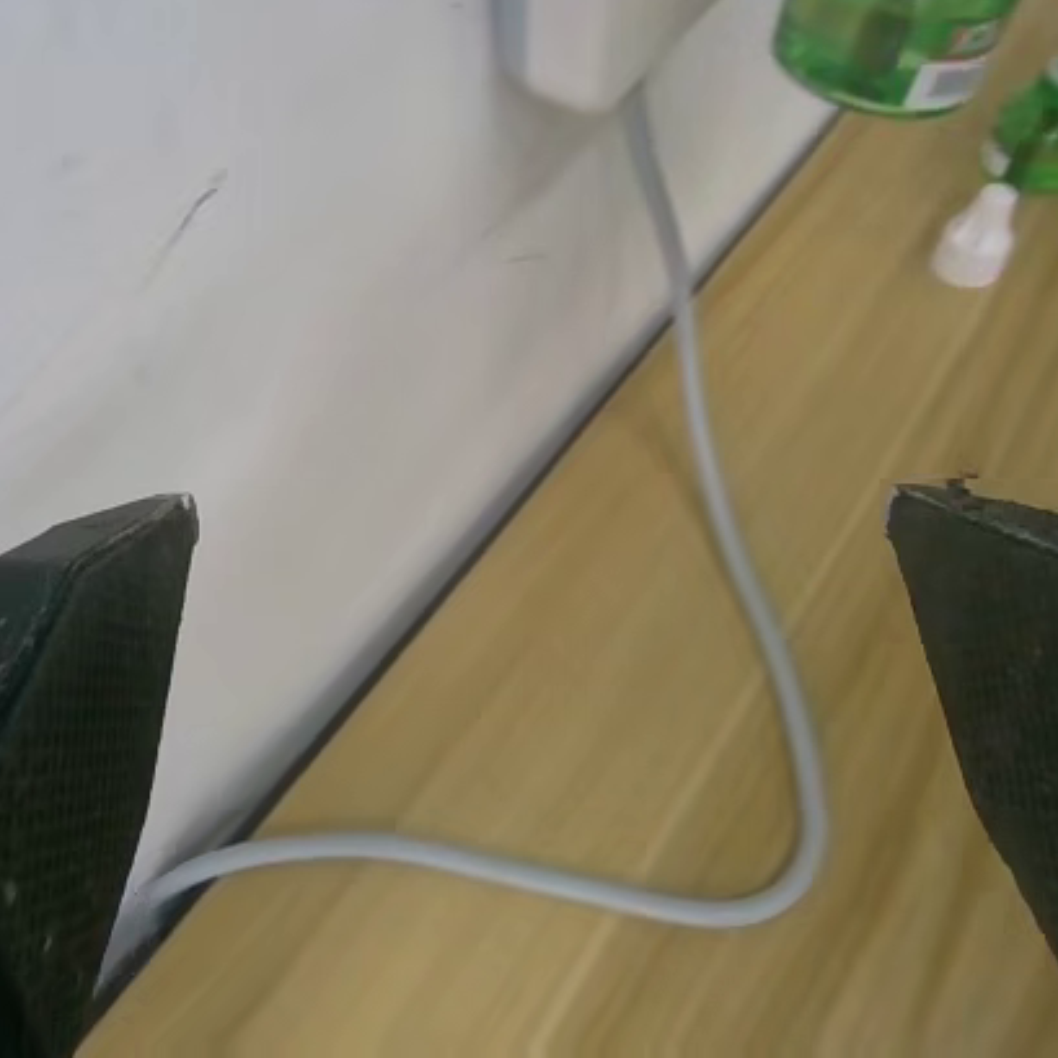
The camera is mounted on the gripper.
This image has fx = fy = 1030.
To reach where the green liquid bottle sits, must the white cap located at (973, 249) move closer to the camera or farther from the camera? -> closer
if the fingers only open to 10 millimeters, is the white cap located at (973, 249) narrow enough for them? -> No
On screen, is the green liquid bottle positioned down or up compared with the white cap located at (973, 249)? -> up
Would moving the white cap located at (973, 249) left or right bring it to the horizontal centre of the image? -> left
